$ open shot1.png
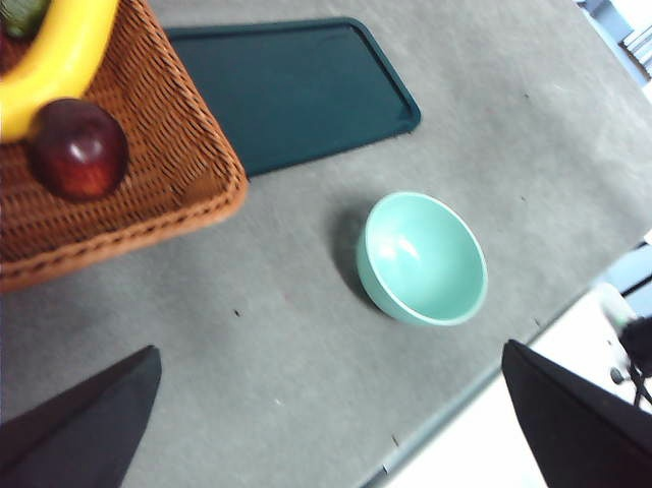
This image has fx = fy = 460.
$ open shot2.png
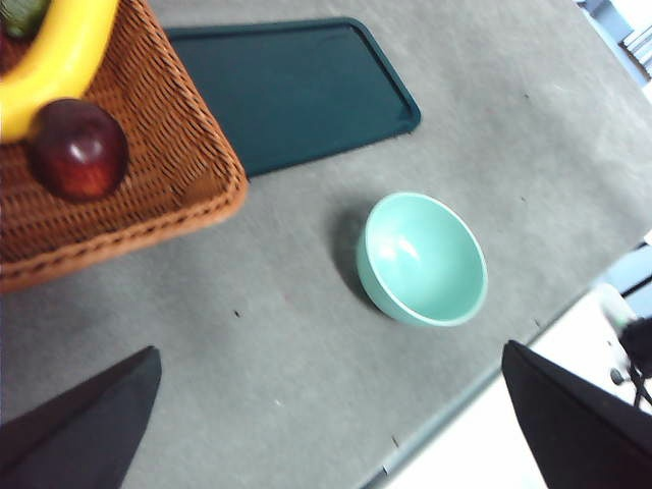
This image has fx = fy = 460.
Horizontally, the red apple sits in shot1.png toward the left.
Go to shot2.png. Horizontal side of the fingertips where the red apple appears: left
